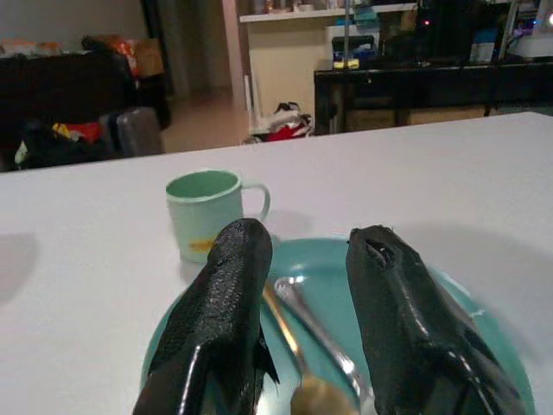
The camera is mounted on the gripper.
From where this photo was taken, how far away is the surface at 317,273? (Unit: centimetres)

29.9

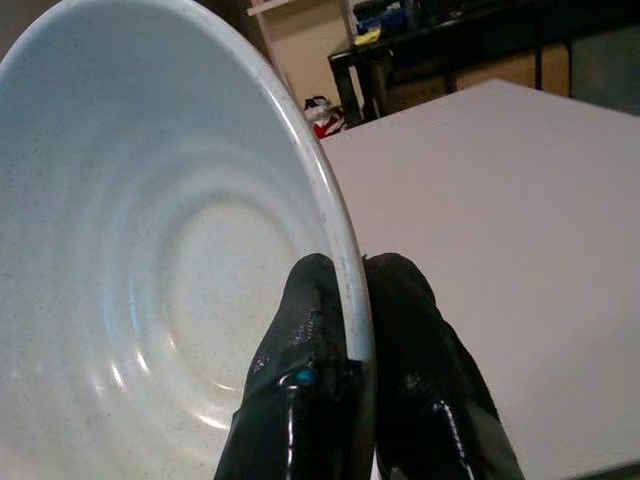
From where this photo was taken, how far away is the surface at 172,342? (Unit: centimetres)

14.5

